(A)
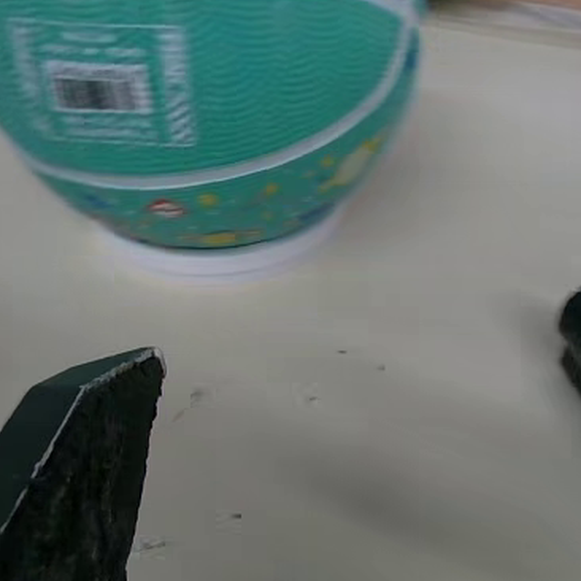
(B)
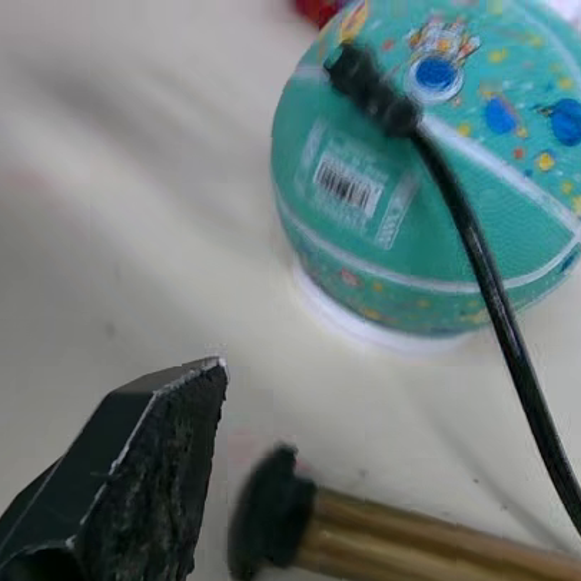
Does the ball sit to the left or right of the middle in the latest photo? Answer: right
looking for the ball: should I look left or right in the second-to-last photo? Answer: left
